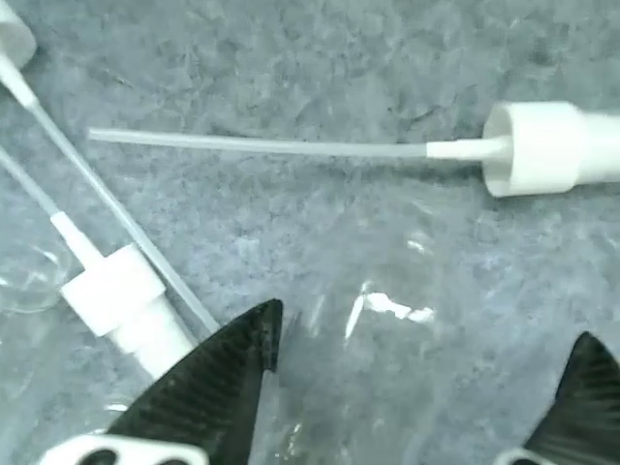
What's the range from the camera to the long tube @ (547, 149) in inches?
About 3.8 inches.

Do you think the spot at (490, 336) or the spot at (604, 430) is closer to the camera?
The spot at (604, 430).

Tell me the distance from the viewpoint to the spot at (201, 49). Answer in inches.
About 4.8 inches.

